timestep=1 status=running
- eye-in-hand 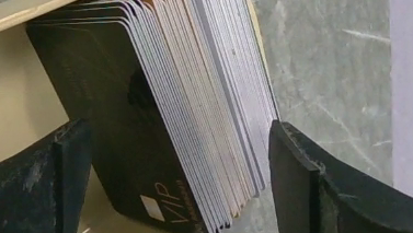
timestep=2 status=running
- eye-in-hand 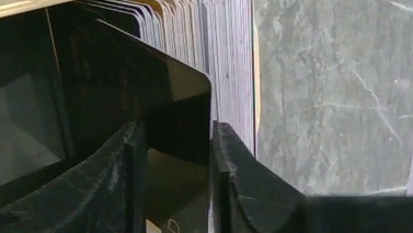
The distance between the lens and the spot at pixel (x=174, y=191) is 146 millimeters.
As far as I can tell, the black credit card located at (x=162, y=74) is 130 millimeters from the camera.
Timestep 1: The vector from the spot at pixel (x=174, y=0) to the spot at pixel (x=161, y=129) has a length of 39 millimeters.
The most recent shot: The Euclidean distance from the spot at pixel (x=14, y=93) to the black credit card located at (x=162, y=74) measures 73 millimeters.
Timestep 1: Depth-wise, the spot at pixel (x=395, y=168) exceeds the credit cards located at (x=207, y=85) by 242 millimeters.
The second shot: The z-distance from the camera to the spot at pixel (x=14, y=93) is 173 millimeters.
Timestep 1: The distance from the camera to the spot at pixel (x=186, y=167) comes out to 150 millimeters.
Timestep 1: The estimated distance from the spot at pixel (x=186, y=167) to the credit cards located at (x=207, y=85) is 26 millimeters.
